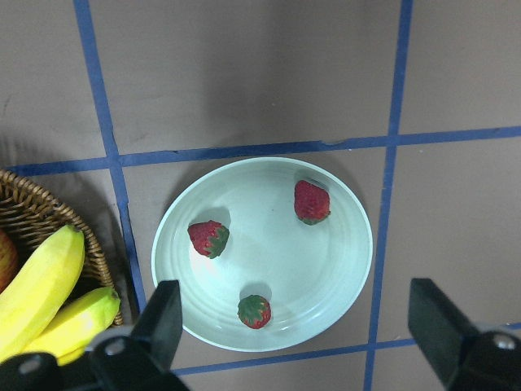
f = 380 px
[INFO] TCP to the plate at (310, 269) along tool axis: 8.1 inches
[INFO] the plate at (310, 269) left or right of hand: Right
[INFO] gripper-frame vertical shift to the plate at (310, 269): Down: 3.1 inches
